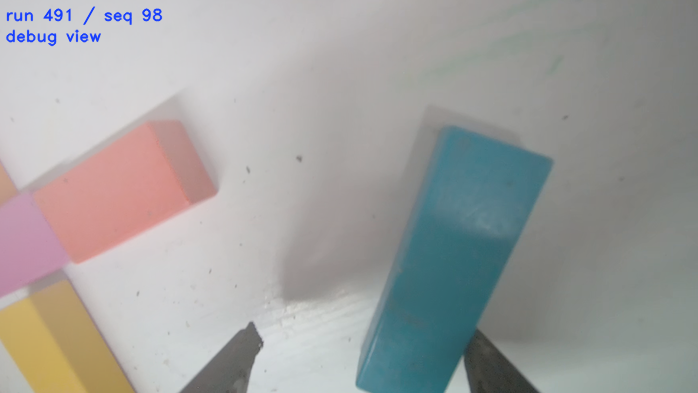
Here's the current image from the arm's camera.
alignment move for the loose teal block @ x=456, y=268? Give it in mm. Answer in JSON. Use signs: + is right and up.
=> {"right_mm": 31, "up_mm": 32}
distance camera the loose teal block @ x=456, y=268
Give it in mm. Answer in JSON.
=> {"estimate_mm": 81}
